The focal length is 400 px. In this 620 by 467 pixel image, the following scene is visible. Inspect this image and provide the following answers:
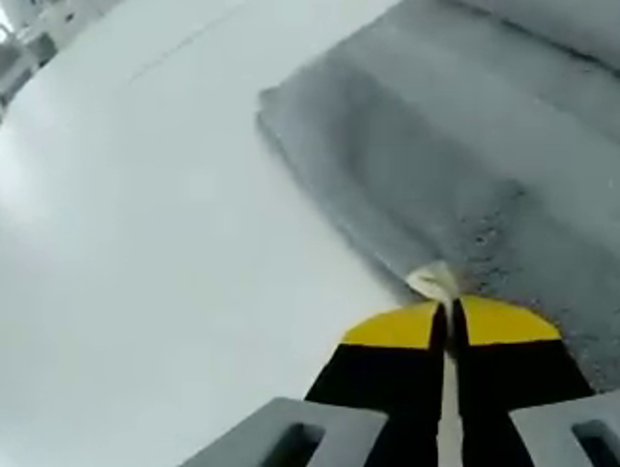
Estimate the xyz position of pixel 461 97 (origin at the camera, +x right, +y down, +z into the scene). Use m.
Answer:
(0.065, -0.059, 0.159)

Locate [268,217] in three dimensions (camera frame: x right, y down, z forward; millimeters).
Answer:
(-19, -7, 187)

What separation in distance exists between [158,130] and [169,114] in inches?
0.61

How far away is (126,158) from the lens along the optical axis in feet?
0.950

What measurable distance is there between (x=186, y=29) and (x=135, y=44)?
12.1 centimetres

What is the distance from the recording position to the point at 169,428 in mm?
152

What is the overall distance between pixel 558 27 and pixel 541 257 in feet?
0.386

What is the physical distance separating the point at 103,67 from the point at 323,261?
509 mm

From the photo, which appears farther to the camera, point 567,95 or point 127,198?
point 127,198

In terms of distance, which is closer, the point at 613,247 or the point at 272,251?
the point at 613,247

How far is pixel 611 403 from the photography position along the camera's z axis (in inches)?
2.10

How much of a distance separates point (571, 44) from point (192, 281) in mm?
213

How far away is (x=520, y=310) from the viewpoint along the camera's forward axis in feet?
0.294

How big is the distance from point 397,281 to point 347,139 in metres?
0.071

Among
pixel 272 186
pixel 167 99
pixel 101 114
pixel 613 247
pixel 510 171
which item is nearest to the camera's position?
pixel 613 247

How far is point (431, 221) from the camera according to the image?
0.140 metres

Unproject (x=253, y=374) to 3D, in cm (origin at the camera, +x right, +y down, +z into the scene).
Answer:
(-2.5, 5.4, 14.8)

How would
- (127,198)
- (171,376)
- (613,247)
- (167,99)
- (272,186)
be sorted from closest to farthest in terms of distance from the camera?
(613,247) → (171,376) → (272,186) → (127,198) → (167,99)

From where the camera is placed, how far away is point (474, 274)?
12.3 centimetres

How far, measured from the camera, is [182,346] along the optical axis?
0.558 ft

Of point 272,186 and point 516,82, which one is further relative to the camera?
point 272,186

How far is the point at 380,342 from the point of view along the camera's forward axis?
0.092m

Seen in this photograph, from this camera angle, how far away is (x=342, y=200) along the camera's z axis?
0.165 meters
